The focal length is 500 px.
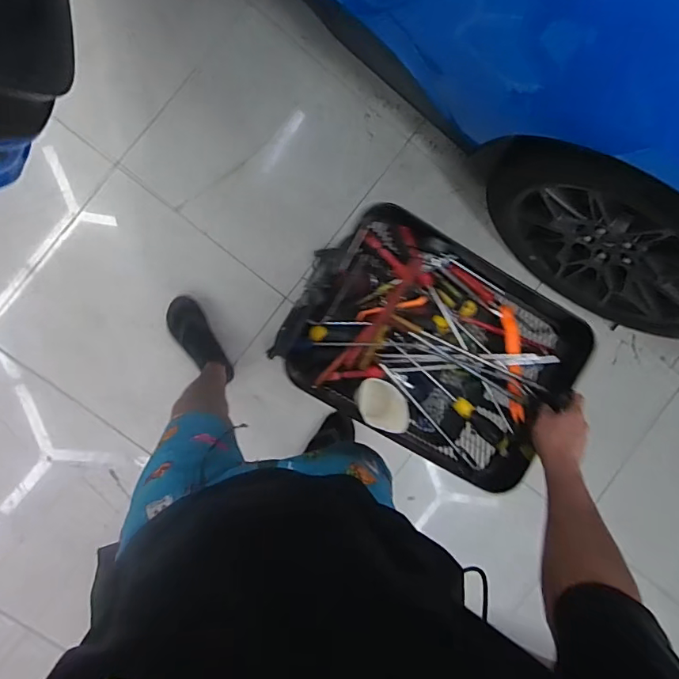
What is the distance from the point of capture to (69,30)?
0.938 metres

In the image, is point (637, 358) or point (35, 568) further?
point (637, 358)

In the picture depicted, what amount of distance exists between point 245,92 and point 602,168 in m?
1.043

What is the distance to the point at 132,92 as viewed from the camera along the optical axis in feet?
4.753

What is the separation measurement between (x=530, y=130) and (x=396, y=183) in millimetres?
414

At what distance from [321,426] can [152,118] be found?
3.389ft

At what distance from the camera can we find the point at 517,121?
137.6 centimetres

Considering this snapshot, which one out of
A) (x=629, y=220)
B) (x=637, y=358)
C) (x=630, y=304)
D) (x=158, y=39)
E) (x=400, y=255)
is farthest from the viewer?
(x=637, y=358)

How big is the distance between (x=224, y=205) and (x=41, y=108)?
636 millimetres

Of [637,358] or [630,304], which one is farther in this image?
[637,358]

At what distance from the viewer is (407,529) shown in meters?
0.634

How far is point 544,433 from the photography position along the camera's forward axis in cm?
70.6

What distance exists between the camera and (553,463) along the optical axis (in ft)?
2.195

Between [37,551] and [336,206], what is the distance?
51.94 inches

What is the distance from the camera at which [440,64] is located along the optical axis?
1214 mm

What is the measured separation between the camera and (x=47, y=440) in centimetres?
143.6

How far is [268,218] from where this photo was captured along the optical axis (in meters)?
1.512

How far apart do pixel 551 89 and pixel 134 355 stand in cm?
136.2

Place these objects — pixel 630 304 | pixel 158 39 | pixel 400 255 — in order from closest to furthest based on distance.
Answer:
pixel 400 255
pixel 630 304
pixel 158 39

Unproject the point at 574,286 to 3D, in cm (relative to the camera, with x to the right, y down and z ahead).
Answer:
(68.6, -15.4, 144.8)

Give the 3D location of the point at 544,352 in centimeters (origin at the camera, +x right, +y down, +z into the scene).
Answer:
(34.0, 2.2, 82.3)

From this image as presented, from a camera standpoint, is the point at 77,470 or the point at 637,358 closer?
the point at 77,470

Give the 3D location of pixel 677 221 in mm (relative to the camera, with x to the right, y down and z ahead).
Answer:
(659, -230, 966)
